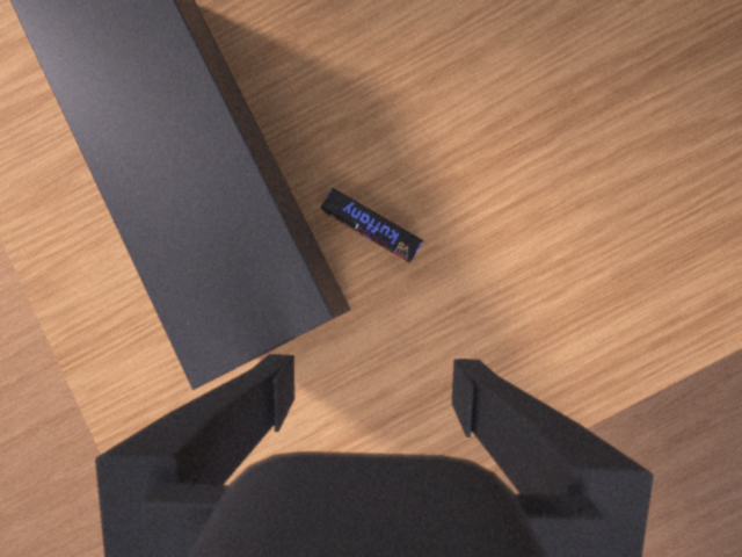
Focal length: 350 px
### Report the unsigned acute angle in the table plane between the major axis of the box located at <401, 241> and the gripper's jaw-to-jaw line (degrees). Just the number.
30

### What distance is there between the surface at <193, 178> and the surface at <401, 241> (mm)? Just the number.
111

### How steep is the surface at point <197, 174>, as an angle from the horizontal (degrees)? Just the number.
0

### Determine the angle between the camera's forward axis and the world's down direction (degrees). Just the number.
3

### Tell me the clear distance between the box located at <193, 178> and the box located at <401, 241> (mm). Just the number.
13

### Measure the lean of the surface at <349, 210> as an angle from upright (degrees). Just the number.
90

